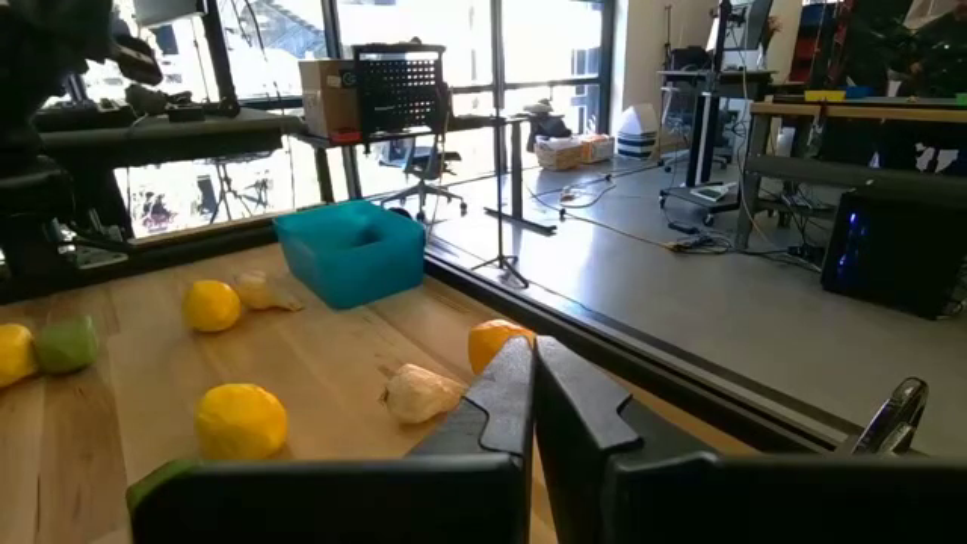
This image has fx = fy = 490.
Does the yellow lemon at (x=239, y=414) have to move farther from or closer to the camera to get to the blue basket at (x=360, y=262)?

Farther.

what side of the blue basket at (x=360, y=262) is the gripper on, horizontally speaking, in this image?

Right.

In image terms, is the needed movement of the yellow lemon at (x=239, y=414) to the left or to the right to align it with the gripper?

Right.

